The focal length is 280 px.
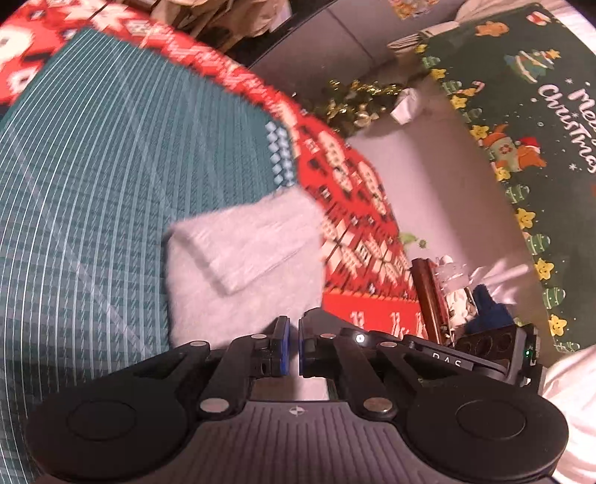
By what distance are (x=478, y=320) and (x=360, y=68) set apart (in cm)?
141.5

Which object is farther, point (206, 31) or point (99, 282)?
point (206, 31)

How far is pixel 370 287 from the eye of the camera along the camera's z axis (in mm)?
364

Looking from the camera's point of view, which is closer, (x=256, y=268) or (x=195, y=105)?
(x=256, y=268)

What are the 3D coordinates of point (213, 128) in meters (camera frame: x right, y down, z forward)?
(-0.080, -0.126, 0.236)

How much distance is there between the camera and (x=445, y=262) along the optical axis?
2.459ft

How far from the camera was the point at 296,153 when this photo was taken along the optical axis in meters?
0.34

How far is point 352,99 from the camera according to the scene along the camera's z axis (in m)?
1.24

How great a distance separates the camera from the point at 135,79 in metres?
0.18

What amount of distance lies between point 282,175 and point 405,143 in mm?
1148

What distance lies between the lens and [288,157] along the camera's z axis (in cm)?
32.1

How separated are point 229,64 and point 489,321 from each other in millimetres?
795

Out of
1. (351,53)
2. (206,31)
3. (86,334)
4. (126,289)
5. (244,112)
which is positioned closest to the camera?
(86,334)

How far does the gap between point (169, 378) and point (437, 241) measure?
1.13 metres

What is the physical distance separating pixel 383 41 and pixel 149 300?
5.346 feet

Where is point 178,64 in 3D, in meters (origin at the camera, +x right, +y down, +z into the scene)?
(-0.131, -0.217, 0.230)

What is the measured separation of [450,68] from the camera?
2.823ft

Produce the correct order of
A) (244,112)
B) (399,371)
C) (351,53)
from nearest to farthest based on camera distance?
1. (399,371)
2. (244,112)
3. (351,53)

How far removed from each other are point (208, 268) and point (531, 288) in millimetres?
962

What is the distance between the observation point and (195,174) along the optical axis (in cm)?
20.1

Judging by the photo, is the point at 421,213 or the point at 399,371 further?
the point at 421,213

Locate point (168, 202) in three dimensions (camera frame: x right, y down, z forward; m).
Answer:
(-0.088, -0.040, 0.174)

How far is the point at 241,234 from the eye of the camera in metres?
0.16
